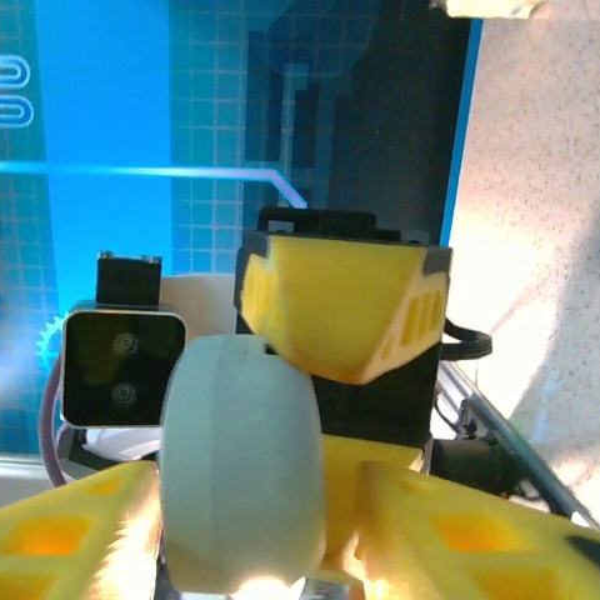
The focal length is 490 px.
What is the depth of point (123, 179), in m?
0.742
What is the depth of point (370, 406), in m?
0.164
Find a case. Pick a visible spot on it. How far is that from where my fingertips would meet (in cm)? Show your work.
Where the fingertips would meet: at (257, 486), depth ≈ 9.3 cm
Case: at (243, 463), depth ≈ 7.4 cm
Forward = object depth - fingertip depth = 7.4 - 9.3 = -1.9 cm
Right of the fingertips ≈ -0.3 cm
Down from the fingertips ≈ -1.1 cm
Straight-line distance = √(forward² + right² + down²) = √((-1.9)² + (-0.3)² + (-1.1)²) = 2.2 cm
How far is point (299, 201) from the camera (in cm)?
73.9
